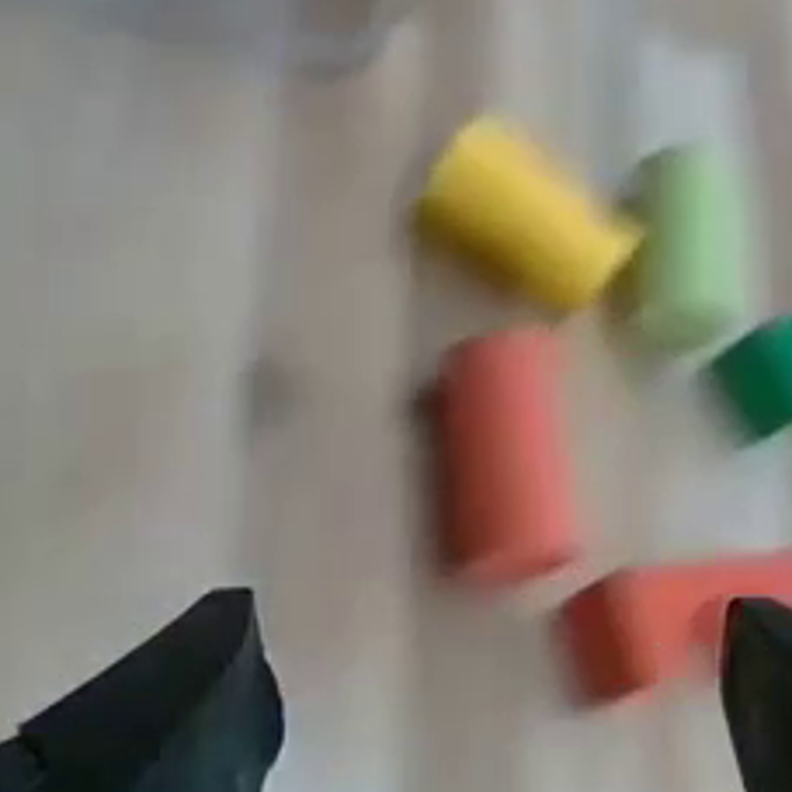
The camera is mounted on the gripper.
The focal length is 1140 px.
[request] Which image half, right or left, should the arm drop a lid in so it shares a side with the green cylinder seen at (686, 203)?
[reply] right
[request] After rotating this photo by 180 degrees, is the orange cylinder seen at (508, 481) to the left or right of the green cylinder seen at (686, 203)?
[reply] right
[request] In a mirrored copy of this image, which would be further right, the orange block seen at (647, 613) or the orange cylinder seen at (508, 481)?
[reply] the orange cylinder
